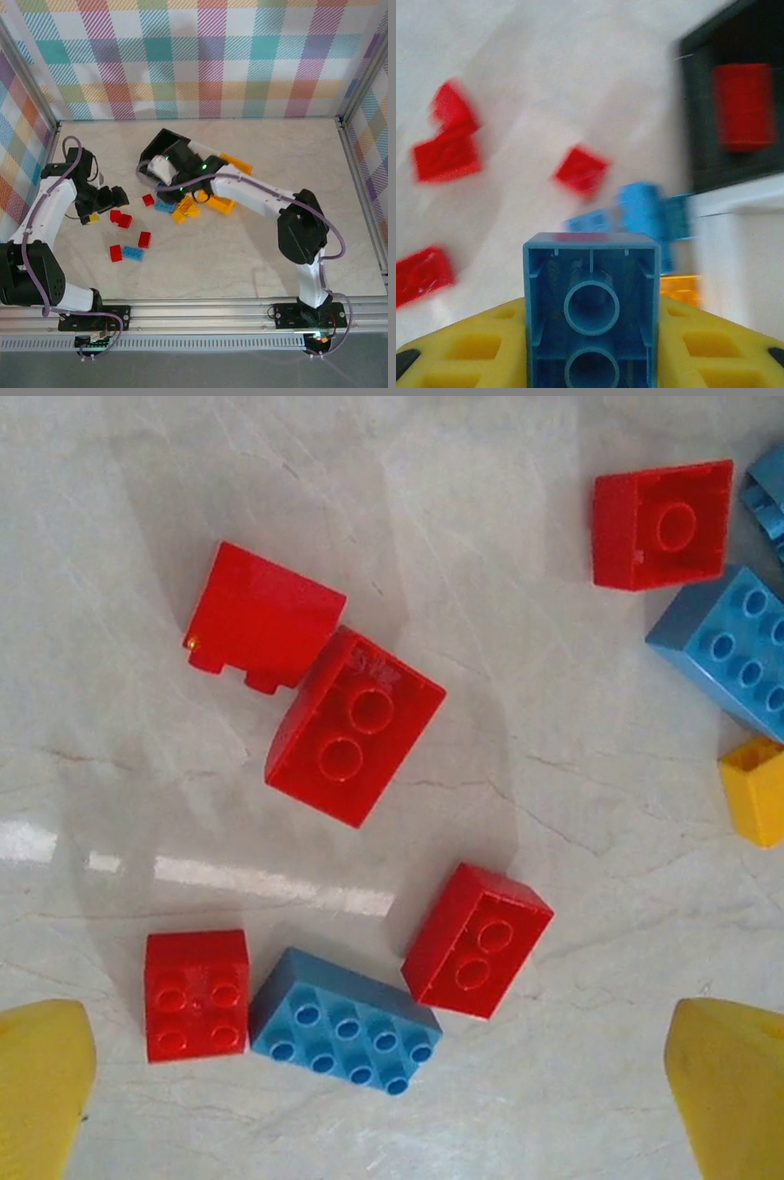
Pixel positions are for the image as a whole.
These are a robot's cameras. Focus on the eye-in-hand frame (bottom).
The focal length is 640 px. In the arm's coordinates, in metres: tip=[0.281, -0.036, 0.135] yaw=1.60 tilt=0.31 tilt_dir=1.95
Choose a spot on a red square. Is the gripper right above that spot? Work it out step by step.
Red square: at (196, 994)
Spot straight below the gripper: (267, 778)
Offset right in the image ≈ -0.029 m
Offset up in the image ≈ -0.062 m
Image right, in the arm's axes = (cos(yaw), sin(yaw)) = (cos(1.60), sin(1.60)) = (-0.029, 1.000)
Image up, in the arm's axes = (-sin(yaw), cos(yaw)) = (-1.000, -0.029)
Move = offset right × image right + offset up × image up = -0.029 × (-0.029, 1.000) + (-0.062) × (-1.000, -0.029) = (0.063, -0.027) m
Target = tip + move = (0.281, -0.036) + (0.063, -0.027) = (0.344, -0.063) m
Distance to move = √(0.063² + (-0.027)²) = 0.069 m
Lined up (within 0.02 m)? 0.069 ≥ 0.02, so no
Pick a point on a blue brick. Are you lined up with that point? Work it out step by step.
Blue brick: at (345, 1022)
Spot straight below the gripper: (267, 778)
Offset right in the image ≈ 0.018 m
Offset up in the image ≈ -0.082 m
Image right, in the arm's axes = (cos(yaw), sin(yaw)) = (cos(1.60), sin(1.60)) = (-0.029, 1.000)
Image up, in the arm's axes = (-sin(yaw), cos(yaw)) = (-1.000, -0.029)
Move = offset right × image right + offset up × image up = 0.018 × (-0.029, 1.000) + (-0.082) × (-1.000, -0.029) = (0.081, 0.020) m
Target = tip + move = (0.281, -0.036) + (0.081, 0.020) = (0.362, -0.016) m
Distance to move = √(0.081² + 0.020²) = 0.083 m
Lined up (within 0.02 m)? 0.083 ≥ 0.02, so no
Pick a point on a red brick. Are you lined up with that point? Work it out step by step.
Red brick: at (477, 938)
Spot straight below the gripper: (267, 778)
Offset right in the image ≈ 0.063 m
Offset up in the image ≈ -0.058 m
Image right, in the arm's axes = (cos(yaw), sin(yaw)) = (cos(1.60), sin(1.60)) = (-0.029, 1.000)
Image up, in the arm's axes = (-sin(yaw), cos(yaw)) = (-1.000, -0.029)
Move = offset right × image right + offset up × image up = 0.063 × (-0.029, 1.000) + (-0.058) × (-1.000, -0.029) = (0.056, 0.065) m
Target = tip + move = (0.281, -0.036) + (0.056, 0.065) = (0.337, 0.029) m
Distance to move = √(0.056² + 0.065²) = 0.086 m
Lined up (within 0.02 m)? 0.086 ≥ 0.02, so no
